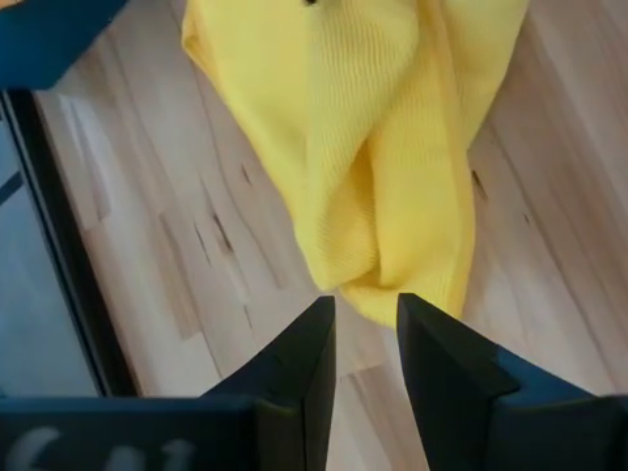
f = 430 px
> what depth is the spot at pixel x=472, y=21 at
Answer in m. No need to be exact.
0.17 meters
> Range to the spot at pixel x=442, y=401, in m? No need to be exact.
0.07 meters
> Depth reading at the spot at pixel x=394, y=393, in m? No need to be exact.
0.24 meters
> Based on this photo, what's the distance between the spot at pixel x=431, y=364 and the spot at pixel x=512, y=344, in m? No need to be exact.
0.15 meters
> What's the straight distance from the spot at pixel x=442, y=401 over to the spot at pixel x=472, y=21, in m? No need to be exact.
0.16 meters
